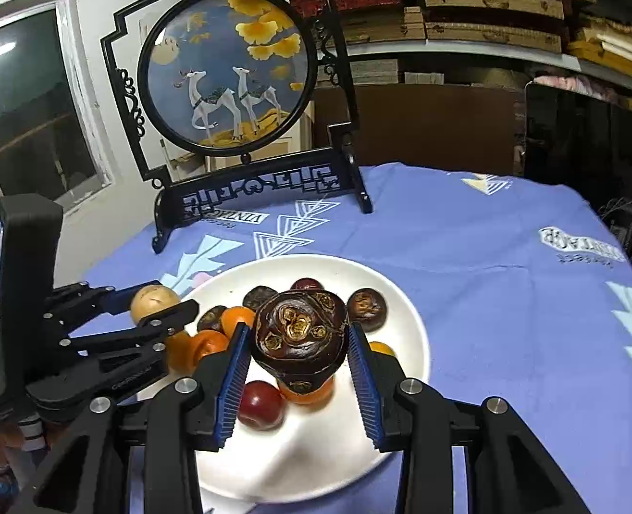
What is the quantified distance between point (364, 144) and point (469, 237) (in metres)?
0.894

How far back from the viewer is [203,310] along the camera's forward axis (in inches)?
12.08

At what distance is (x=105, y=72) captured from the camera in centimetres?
89.2

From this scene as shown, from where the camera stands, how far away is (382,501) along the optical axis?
149 mm

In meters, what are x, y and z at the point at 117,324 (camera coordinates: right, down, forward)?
(-0.273, 0.095, 0.334)

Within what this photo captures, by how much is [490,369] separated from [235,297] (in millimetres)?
275

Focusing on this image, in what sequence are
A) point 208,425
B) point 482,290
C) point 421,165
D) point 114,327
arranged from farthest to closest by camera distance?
point 421,165, point 114,327, point 482,290, point 208,425

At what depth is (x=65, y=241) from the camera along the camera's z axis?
3.144ft

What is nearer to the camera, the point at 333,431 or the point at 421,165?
the point at 333,431

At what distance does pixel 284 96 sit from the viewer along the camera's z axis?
0.428m

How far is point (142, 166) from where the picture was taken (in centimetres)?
46.5

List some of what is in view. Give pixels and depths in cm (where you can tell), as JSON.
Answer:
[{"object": "window", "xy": [0, 120]}, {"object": "plate", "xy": [414, 351], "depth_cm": 22.3}, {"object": "dark brown fruit", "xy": [301, 337], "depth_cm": 10.7}]

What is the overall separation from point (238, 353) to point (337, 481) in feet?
0.404

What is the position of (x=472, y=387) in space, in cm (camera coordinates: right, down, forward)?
(13.2, 10.8, 20.5)

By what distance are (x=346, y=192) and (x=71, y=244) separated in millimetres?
1227

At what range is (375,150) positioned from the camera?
114.2 cm

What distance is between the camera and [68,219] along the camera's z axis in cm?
96.4

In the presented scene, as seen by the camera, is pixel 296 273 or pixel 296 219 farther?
pixel 296 219
